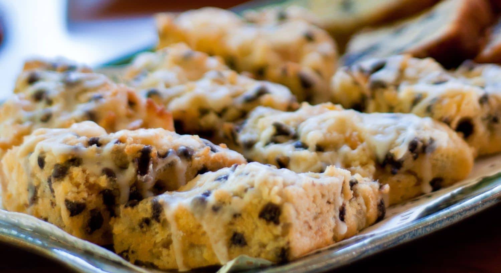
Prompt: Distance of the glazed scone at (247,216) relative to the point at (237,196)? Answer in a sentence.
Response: The distance separating the point at (237,196) and the glazed scone at (247,216) is roughly 0.7 centimetres.

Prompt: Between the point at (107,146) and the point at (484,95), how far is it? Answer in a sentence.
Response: The segment joining the point at (484,95) and the point at (107,146) has a length of 15.9 centimetres.

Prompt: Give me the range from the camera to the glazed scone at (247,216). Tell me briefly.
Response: The depth of the glazed scone at (247,216) is 24.1 centimetres.

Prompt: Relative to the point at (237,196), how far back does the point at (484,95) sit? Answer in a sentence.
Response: Taking the point at (237,196) as the reference, the point at (484,95) is farther away by 7.4 centimetres.

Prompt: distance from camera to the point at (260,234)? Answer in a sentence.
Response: Relative to the camera, the point at (260,234) sits at a depth of 23.9 centimetres.

